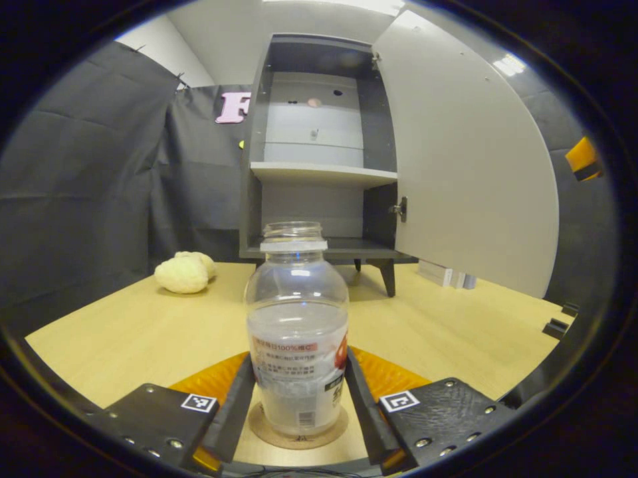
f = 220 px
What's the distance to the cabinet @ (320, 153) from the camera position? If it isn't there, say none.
Looks like 71.4 centimetres.
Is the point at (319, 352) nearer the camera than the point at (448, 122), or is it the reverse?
The point at (319, 352) is the nearer one.
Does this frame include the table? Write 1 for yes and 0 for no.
1
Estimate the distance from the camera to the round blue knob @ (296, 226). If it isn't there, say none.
none
